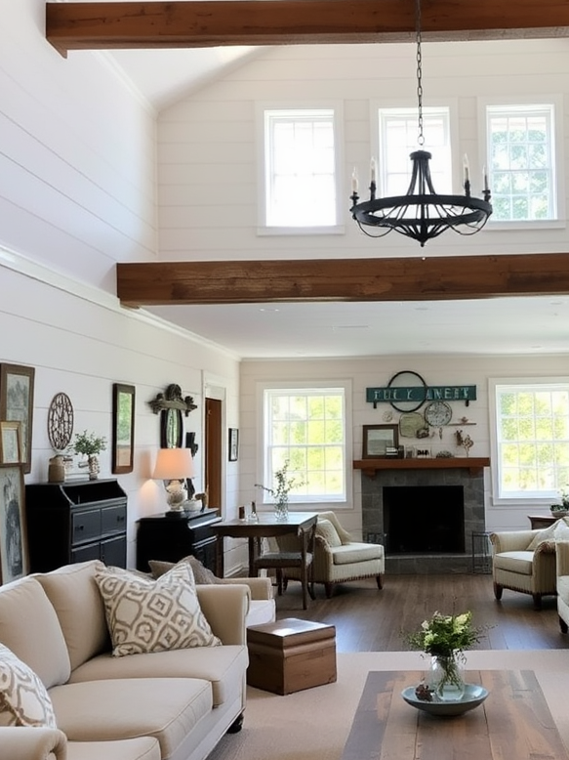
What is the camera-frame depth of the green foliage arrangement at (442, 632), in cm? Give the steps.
Edge pixels: (413, 634), (483, 633)
Real span parallel to the image plane ~ 28.1 cm
Span in pixels = sqrt((483 - 413)**2 + (634 - 633)**2) = 70 px
Focal length ~ 960 px
Depth = focal length * real span / span in pixels = 960 * 28.1 / 70 = 385.4 cm
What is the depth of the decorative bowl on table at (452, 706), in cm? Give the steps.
Edge pixels: (403, 699), (488, 695)
Real span parallel to the image plane ~ 33.1 cm
Span in pixels = sqrt((488 - 403)**2 + (699 - 695)**2) = 85 px
Depth = focal length * real span / span in pixels = 960 * 33.1 / 85 = 373.8 cm
